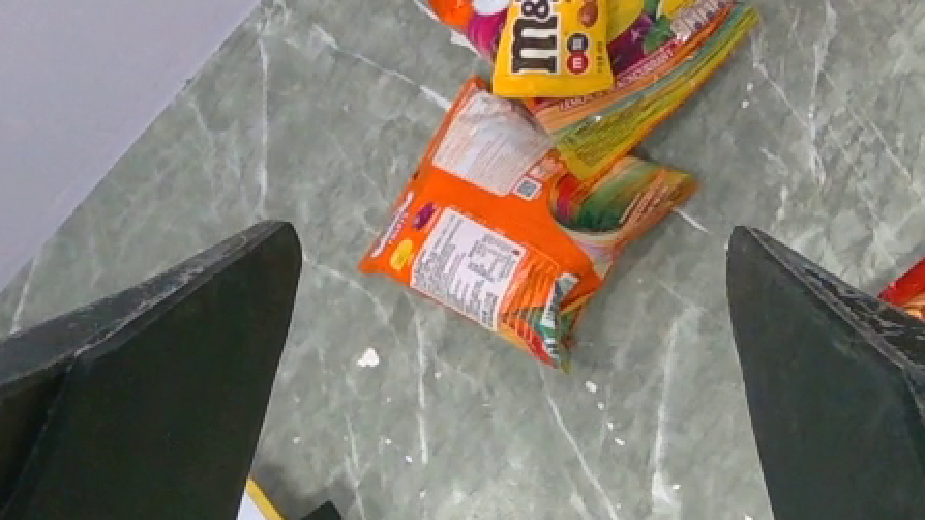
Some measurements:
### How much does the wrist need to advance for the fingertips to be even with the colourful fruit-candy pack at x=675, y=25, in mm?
255 millimeters

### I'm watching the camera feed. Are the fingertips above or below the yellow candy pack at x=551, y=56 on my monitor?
below

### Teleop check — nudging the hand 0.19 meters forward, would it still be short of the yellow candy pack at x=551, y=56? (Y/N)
Y

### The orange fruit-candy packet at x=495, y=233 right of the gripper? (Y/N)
N

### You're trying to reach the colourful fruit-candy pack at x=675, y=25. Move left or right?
right

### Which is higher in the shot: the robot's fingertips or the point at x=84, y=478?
the robot's fingertips

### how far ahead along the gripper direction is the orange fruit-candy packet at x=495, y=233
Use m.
0.157 meters

